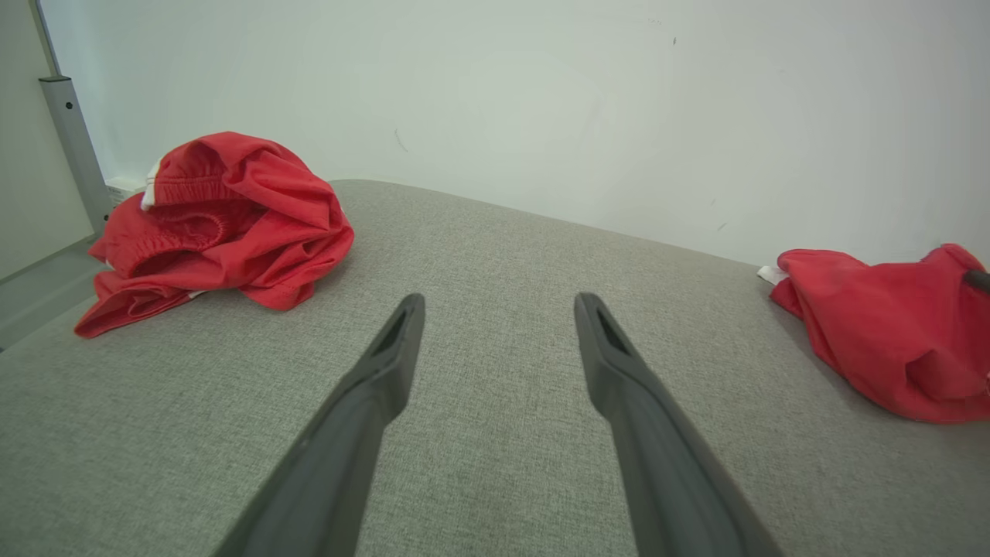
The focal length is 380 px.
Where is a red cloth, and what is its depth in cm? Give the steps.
Location: (221, 180)
Edges: (194, 140), (215, 289)
Size in pixels = sqrt((215 - 194)^2 + (289 - 140)^2) = 150 px
Real size ≈ 9.1 cm
Distance from the camera = focal length * real size / size in pixels = 380 * 9.1 / 150 = 23.1 cm
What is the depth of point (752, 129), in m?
0.55
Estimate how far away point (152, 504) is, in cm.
16.0
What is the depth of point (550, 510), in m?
0.18
